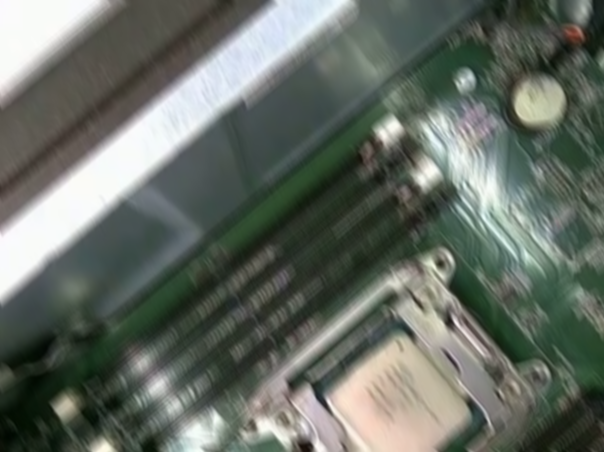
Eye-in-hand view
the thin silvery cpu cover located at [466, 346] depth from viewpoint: 218mm
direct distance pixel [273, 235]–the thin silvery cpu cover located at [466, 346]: 81mm
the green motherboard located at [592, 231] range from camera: 231mm
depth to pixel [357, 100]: 216mm
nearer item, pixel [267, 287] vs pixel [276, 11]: pixel [276, 11]
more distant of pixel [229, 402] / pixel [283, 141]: pixel [229, 402]
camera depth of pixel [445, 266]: 228mm
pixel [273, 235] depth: 223mm
